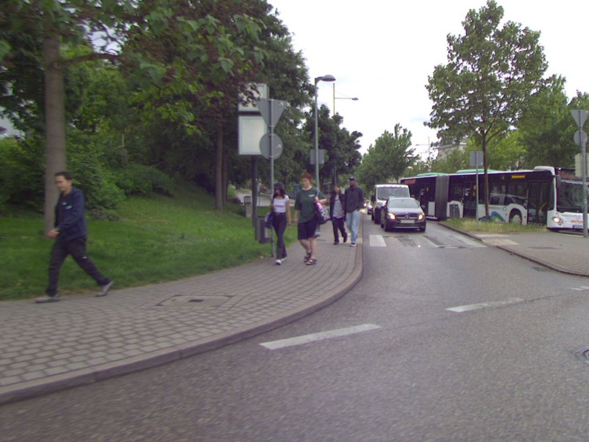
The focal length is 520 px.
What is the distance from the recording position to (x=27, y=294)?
742cm

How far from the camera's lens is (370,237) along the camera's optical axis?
1823 centimetres

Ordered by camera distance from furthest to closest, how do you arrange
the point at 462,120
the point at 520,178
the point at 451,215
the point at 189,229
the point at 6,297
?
the point at 451,215
the point at 520,178
the point at 462,120
the point at 189,229
the point at 6,297

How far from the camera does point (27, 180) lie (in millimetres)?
14044

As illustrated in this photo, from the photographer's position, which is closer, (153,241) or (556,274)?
(556,274)

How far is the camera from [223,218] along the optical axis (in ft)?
72.0

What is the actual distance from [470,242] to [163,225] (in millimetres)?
9481

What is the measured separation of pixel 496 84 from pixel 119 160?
654 inches

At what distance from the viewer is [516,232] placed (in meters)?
19.5

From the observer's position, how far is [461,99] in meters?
23.3

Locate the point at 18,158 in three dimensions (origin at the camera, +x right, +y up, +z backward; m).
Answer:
(-6.88, 1.54, -13.83)

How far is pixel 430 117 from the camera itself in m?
22.1

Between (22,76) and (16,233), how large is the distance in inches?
183

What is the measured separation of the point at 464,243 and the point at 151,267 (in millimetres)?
10128

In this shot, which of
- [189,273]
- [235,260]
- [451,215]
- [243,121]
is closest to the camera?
[189,273]

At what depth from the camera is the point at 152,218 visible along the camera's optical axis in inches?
664

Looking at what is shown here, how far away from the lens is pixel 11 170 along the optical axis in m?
14.6

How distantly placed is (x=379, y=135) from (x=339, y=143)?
31160 millimetres

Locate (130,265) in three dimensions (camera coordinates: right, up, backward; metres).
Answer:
(-2.73, -0.72, -9.16)

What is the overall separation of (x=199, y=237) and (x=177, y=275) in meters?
5.50

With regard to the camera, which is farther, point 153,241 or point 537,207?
point 537,207

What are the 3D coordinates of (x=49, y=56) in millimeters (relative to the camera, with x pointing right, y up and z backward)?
(-4712, 3066, -10480)

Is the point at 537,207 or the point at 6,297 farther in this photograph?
the point at 537,207
